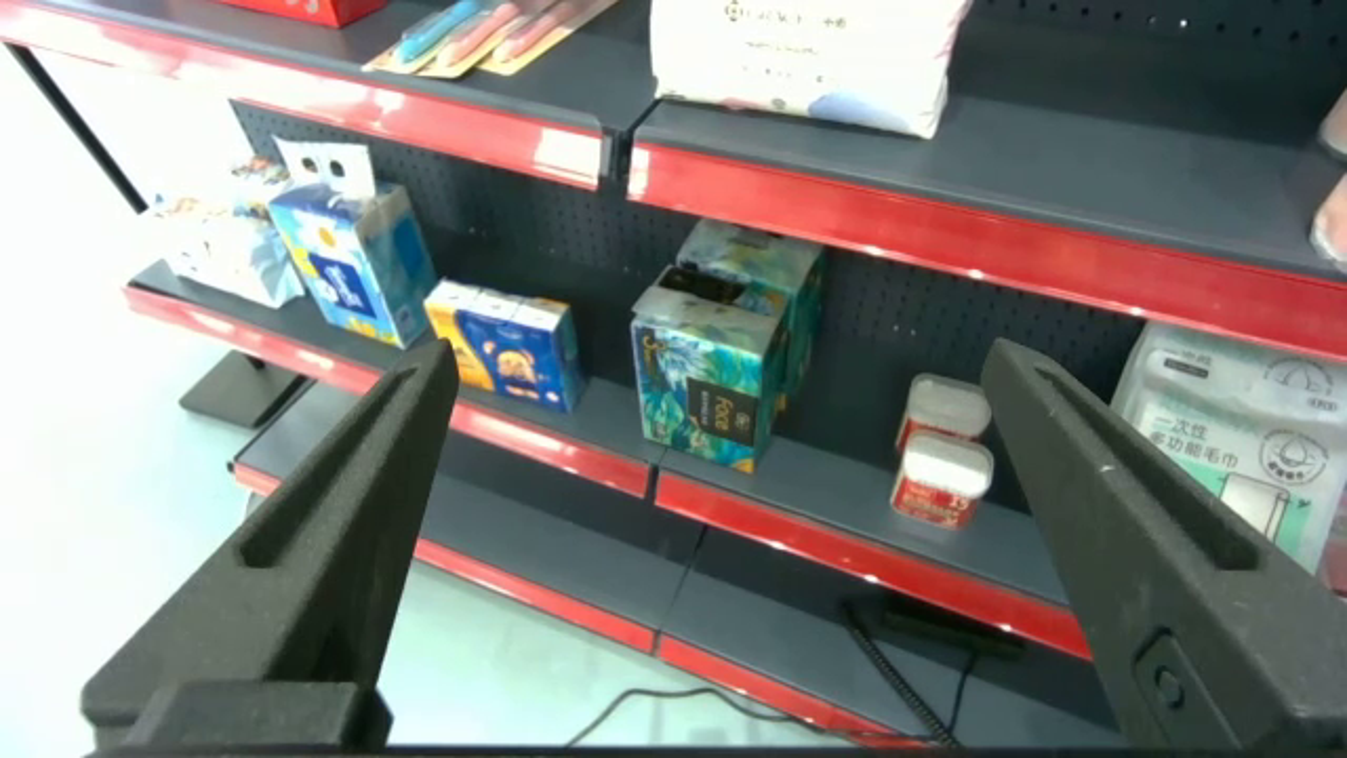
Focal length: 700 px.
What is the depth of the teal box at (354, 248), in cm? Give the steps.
Physical span ≈ 17.7 cm
Endpoints: (334, 190), (387, 341)
Span in pixels = √((387 − 334)² + (341 − 190)²) = 160 px
Depth = focal length × physical span / span in pixels = 700 × 17.7 / 160 = 77.4 cm
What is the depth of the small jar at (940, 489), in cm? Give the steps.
Physical span ≈ 8.9 cm
Endpoints: (931, 524), (955, 438)
Span in pixels = √((955 − 931)² + (524 − 438)²) = 89 px
Depth = focal length × physical span / span in pixels = 700 × 8.9 / 89 = 70.0 cm
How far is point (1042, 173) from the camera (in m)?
0.421
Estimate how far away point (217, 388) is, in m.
1.368
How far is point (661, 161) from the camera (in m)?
0.456
